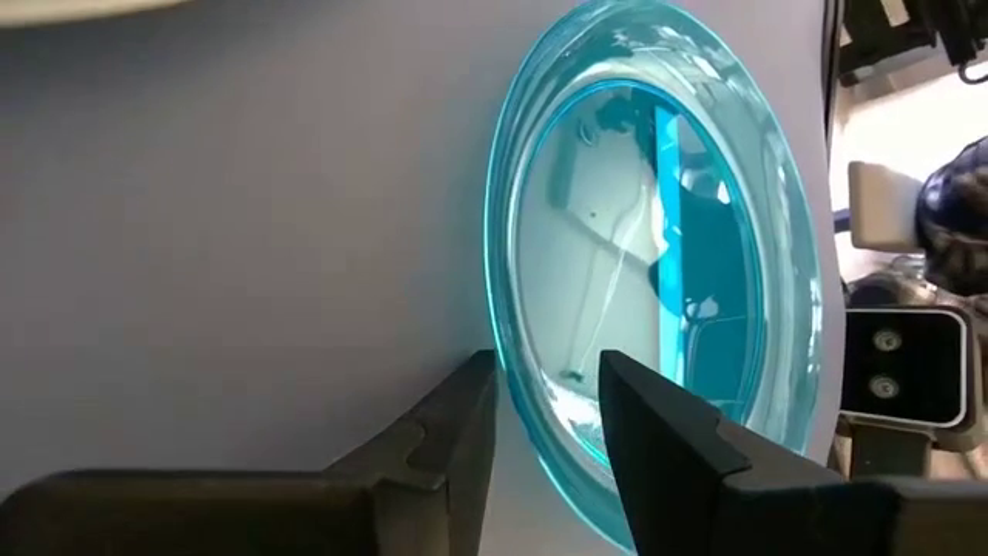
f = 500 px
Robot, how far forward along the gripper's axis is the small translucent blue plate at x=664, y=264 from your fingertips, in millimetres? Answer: 54 mm
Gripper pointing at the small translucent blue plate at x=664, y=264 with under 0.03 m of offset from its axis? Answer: no
